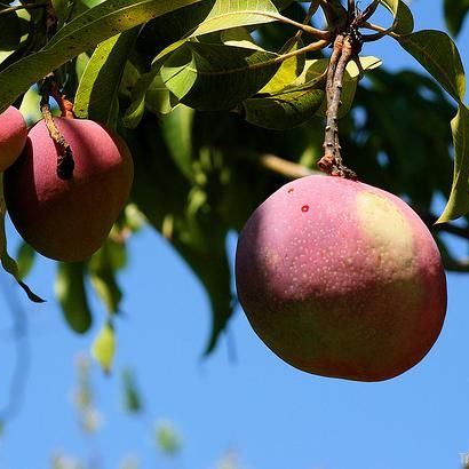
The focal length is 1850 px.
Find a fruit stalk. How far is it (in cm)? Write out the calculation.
Position in the image: (333, 109)
Opposite edges: (332, 175), (339, 34)
Apparent span = √((339 − 332)² + (175 − 34)²) = 141 px
Actual span ≈ 6.4 cm
Distance = focal length × actual span ÷ apparent span = 1850 × 6.4 ÷ 141 = 84.0 cm
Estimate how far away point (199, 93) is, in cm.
87.4
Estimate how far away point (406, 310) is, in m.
0.78
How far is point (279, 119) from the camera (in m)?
0.91
